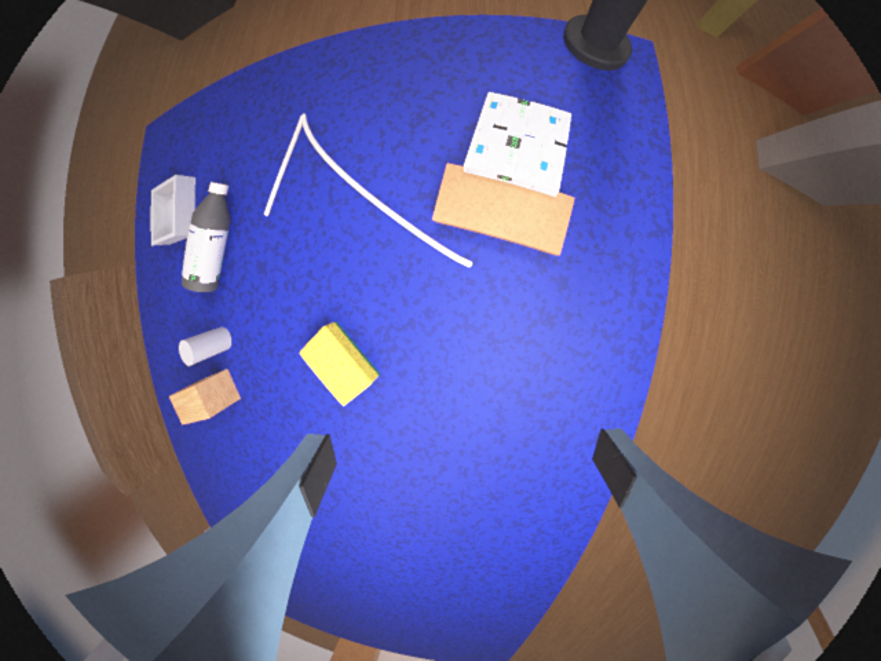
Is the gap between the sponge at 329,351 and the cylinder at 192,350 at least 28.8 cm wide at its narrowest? no
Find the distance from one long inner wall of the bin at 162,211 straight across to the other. 8.0 cm
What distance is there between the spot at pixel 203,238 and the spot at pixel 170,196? 21.9 cm
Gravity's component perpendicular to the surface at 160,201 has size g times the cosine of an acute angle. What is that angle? 88°
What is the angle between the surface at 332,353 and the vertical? 90°
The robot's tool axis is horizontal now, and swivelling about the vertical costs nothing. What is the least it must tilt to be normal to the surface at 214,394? 0°
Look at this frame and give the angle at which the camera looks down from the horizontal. 73°
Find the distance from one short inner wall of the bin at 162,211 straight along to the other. 9.2 cm
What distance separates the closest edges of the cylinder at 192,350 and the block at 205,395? 3.6 cm
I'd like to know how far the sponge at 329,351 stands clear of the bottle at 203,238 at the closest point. 18.8 cm
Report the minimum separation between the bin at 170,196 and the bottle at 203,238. 4.7 cm
